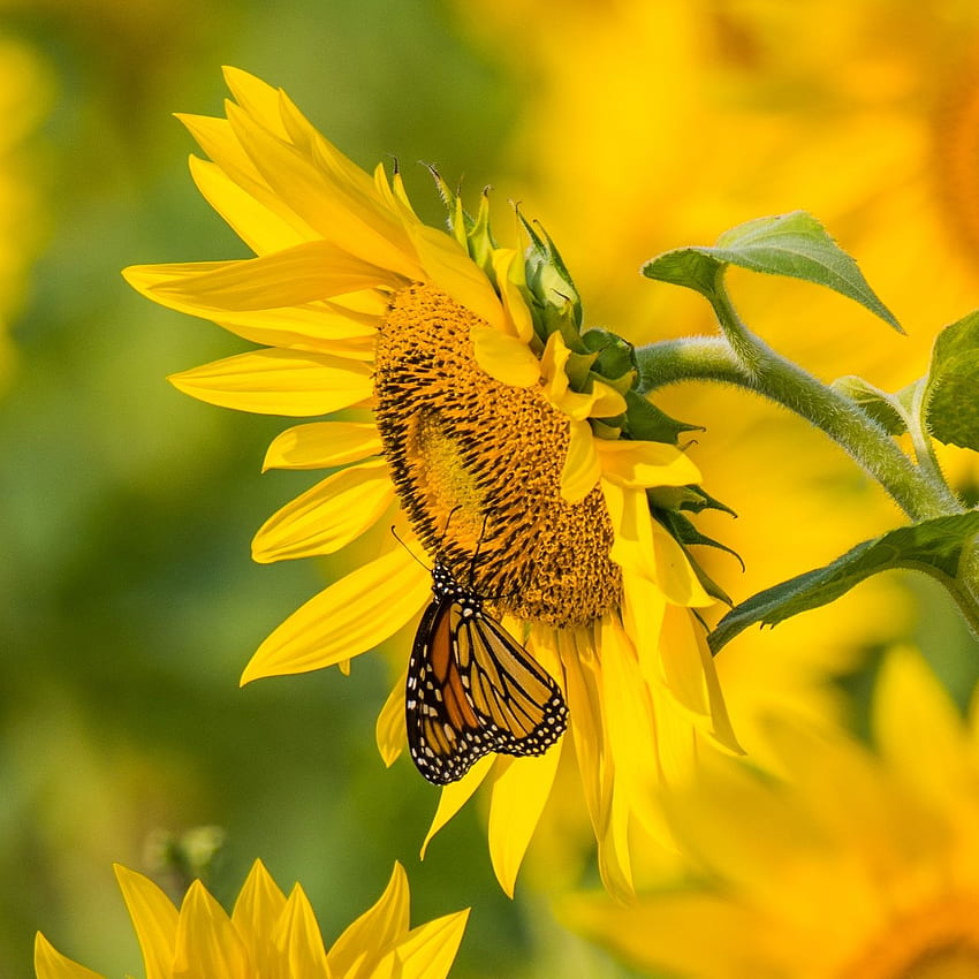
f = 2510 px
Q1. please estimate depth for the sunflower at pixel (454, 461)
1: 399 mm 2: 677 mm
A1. 2

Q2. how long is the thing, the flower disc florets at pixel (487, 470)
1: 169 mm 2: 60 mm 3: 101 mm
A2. 3

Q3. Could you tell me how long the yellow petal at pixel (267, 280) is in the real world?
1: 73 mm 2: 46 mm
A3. 1

